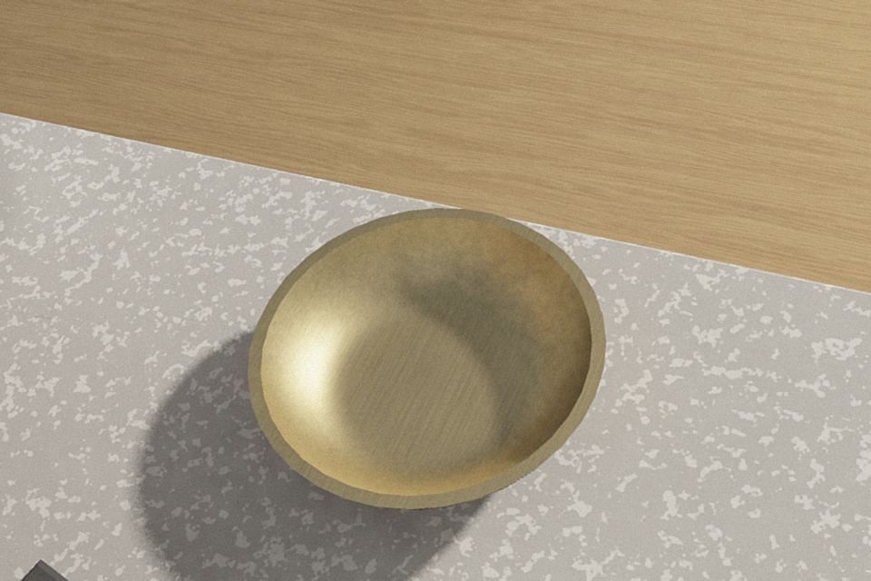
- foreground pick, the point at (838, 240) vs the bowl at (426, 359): bowl at (426, 359)
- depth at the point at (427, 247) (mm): 298
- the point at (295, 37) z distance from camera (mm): 1606
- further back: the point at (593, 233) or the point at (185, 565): point at (593, 233)
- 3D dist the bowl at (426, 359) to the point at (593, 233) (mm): 1075
